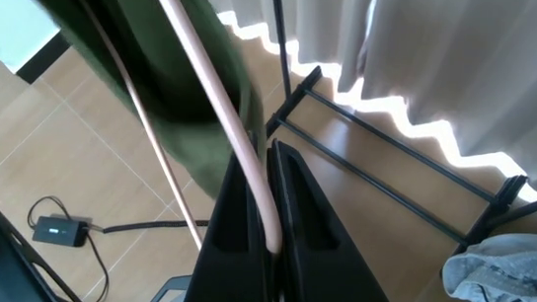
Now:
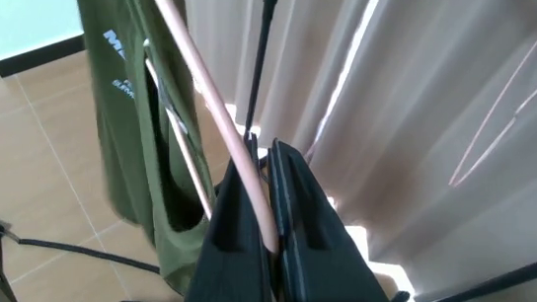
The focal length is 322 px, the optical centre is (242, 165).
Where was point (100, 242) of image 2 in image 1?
[172, 212]
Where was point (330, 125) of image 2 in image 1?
[380, 10]
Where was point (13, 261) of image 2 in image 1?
[106, 249]
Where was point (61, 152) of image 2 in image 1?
[108, 138]
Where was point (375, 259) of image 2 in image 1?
[468, 152]
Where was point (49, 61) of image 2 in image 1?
[64, 52]
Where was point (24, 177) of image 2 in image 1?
[85, 172]
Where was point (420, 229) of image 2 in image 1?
[526, 103]
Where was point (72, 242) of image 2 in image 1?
[148, 219]
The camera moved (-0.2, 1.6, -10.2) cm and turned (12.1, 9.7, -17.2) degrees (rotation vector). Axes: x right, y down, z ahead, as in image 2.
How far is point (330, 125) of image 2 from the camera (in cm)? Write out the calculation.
Match in image 1: (380, 10)
Lens distortion: small
With the camera's turn undone = (380, 10) rotated by (-12.1, -9.7, 17.2) degrees = (339, 126)
Parallax in x = 339 - 330 = 9 px, too small to triangulate
Depth by eye ≈ 103.3 cm
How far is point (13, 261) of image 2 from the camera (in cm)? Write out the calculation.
Match in image 1: (106, 249)
Lens distortion: too large to triangulate
Depth by eye ≈ 116.9 cm
